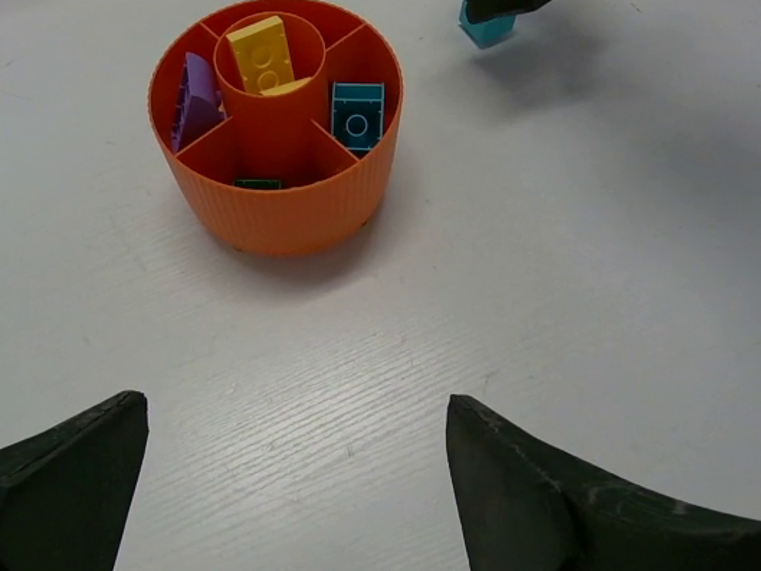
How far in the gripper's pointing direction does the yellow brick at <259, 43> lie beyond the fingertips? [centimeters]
24.6
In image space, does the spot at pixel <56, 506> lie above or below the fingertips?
below
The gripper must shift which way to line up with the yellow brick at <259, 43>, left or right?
left
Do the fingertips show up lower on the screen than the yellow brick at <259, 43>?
yes
